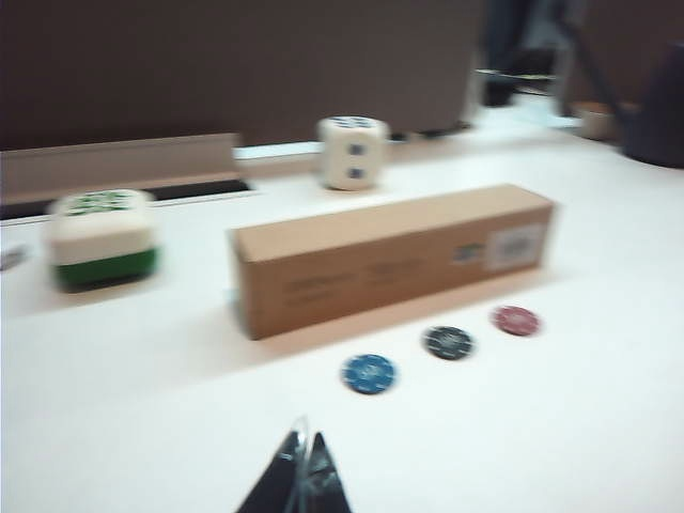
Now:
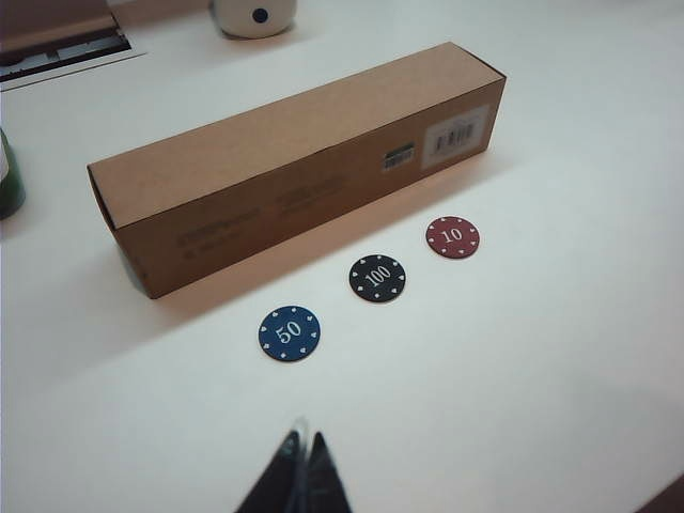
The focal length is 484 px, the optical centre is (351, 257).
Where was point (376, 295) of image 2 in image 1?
[446, 353]
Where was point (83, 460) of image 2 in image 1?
[182, 446]
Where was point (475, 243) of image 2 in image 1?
[535, 326]
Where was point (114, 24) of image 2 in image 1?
[239, 177]
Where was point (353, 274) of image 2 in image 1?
[426, 337]
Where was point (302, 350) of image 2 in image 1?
[379, 385]
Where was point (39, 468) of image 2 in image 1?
[142, 448]
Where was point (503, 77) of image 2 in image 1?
[553, 205]
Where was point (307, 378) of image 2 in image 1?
[384, 408]
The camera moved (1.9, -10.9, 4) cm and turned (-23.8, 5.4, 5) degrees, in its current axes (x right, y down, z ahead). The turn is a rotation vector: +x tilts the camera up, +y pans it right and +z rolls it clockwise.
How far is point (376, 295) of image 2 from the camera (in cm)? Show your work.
Match in image 1: (446, 353)
Lens distortion: small
With the camera's turn undone = (446, 353) rotated by (23.8, -5.4, -5) degrees = (398, 142)
Shift in y = 142 - 295 = -153 px
Pixels from centre = 142 - 257 = -115 px
Depth = (focal length * move down - pixels from centre * move ahead) / shift = (484 * (-10.9) - (-115) * 4) / (-153) = (-5275.6 - (-460)) / (-153) = -4815.6 / (-153) = 31.5 cm
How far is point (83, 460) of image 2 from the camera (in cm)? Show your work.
Match in image 1: (182, 446)
Lens distortion: small
With the camera's turn undone = (182, 446) rotated by (23.8, -5.4, -5) degrees = (152, 254)
Shift in y = 254 - 460 = -206 px
Pixels from centre = 254 - 257 = -3 px
Depth = (focal length * move down - pixels from centre * move ahead) / shift = (484 * (-10.9) - (-3) * 4) / (-206) = (-5275.6 - (-12)) / (-206) = -5263.6 / (-206) = 25.6 cm
